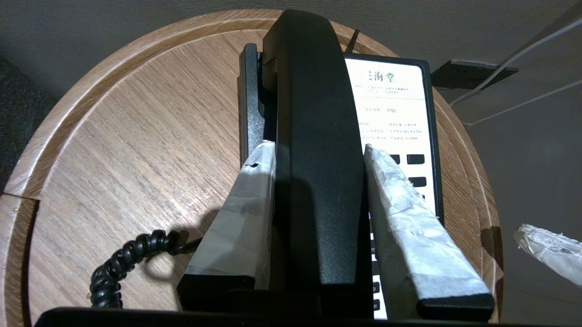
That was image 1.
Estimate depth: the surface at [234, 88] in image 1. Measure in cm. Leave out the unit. 26.0
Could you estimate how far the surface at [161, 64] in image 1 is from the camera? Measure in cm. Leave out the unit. 24.7
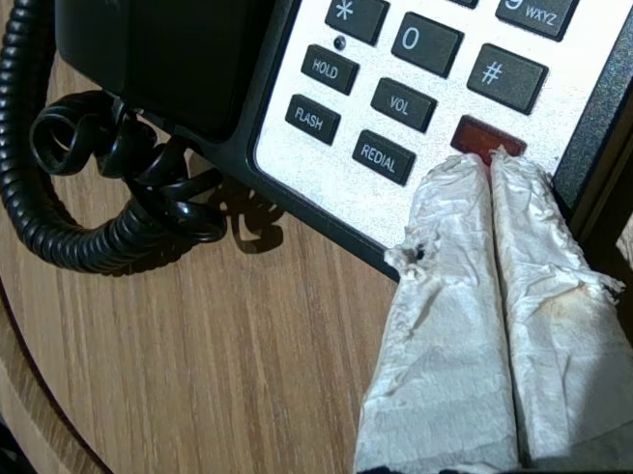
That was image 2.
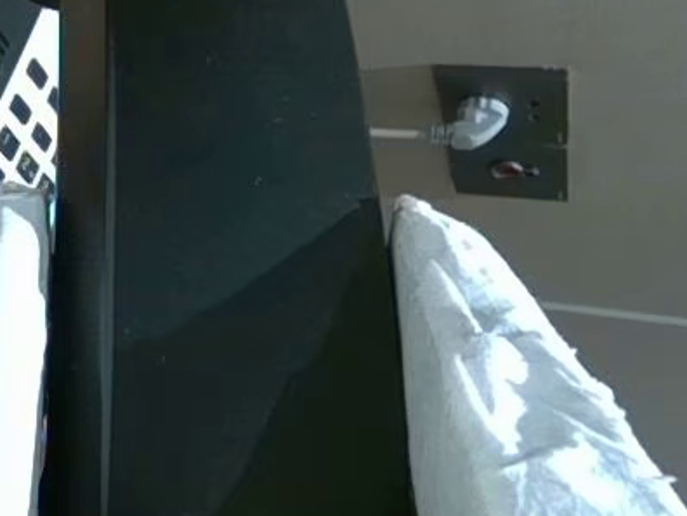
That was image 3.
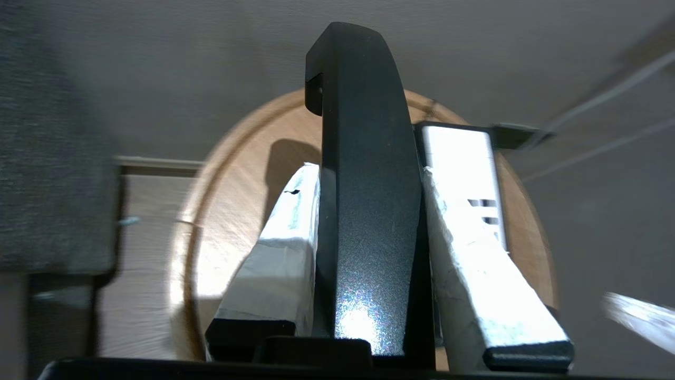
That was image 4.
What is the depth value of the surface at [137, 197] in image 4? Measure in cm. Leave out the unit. 84.4
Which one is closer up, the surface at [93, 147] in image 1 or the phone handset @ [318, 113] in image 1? phone handset @ [318, 113] in image 1
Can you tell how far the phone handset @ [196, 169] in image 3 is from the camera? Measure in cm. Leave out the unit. 10.5
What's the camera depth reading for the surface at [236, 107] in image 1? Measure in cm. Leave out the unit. 25.7
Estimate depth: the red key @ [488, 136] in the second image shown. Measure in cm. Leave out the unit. 11.9
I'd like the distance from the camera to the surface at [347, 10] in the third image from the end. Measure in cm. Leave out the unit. 13.8
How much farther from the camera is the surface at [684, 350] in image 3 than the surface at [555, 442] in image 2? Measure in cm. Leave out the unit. 103.2
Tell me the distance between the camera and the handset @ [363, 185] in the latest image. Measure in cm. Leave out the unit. 10.2
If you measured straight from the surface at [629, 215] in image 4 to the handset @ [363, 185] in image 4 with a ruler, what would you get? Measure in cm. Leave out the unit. 99.9
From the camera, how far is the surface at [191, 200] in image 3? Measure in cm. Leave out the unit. 10.3
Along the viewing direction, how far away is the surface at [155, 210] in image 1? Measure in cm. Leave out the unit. 22.3
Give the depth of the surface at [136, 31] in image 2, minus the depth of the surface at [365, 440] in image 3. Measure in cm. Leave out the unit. 4.4
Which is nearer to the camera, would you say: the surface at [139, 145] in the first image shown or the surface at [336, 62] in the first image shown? surface at [336, 62] in the first image shown
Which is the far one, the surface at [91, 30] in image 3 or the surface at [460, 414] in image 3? surface at [91, 30] in image 3
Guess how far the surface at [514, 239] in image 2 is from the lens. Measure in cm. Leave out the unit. 9.1
